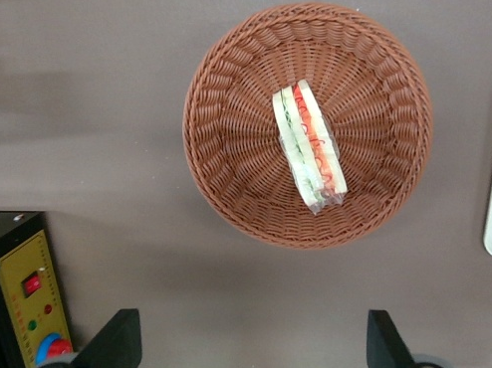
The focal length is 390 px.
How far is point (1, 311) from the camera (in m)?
0.474
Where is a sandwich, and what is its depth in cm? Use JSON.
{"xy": [310, 147], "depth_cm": 41.8}
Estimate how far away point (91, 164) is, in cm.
53.3
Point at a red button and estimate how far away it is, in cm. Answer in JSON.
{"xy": [32, 282], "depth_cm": 52.6}
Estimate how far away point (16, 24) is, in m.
0.474
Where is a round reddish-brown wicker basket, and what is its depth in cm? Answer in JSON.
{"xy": [225, 147], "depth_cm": 50.8}
